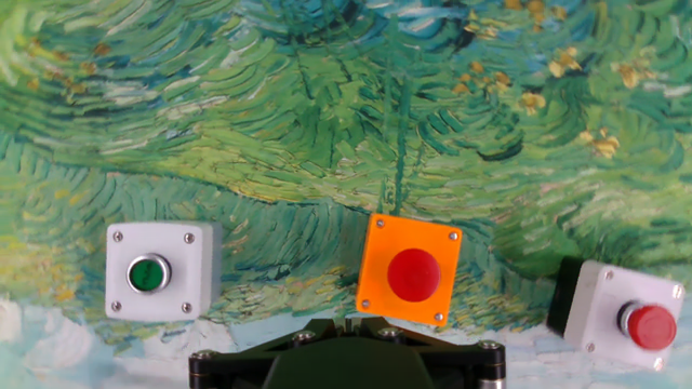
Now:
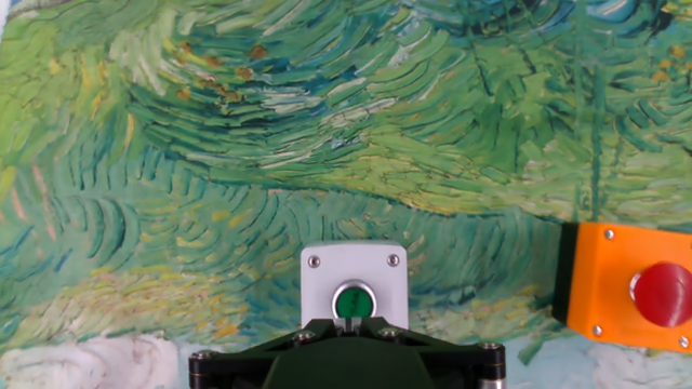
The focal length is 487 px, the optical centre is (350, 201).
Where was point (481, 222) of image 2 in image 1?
[299, 209]
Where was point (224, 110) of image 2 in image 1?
[69, 100]
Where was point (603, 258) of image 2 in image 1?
[373, 244]
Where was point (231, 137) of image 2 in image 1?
[75, 125]
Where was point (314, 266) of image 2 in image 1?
[118, 240]
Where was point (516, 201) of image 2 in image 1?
[329, 193]
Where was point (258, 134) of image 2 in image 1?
[99, 123]
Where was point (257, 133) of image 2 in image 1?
[99, 122]
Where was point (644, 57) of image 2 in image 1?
[447, 71]
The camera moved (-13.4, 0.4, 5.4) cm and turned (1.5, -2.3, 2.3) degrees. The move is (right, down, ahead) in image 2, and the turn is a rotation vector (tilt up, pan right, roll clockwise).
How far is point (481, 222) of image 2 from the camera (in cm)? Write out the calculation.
Match in image 1: (299, 209)
Lens distortion: small
With the camera's turn undone = (299, 209) rotated by (-1.5, 2.3, -2.3) degrees = (319, 223)
Parallax in x = 319 - 481 = -162 px
Pixels from centre = 319 - 350 = -31 px
Depth = (focal length · move right - pixels from centre · move ahead) / parallax = (487 · (-13.4) - (-31) · 5.4) / (-162) = (-6525.8 - (-167.4)) / (-162) = -6358.4 / (-162) = 39.2 cm
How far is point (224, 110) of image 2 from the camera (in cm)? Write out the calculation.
Match in image 1: (69, 100)
Lens distortion: small
With the camera's turn undone = (69, 100) rotated by (-1.5, 2.3, -2.3) degrees = (92, 126)
Parallax in x = 92 - 224 = -132 px
Pixels from centre = 92 - 350 = -258 px
Depth = (focal length · move right - pixels from centre · move ahead) / parallax = (487 · (-13.4) - (-258) · 5.4) / (-132) = (-6525.8 - (-1393.2)) / (-132) = -5132.6 / (-132) = 38.9 cm
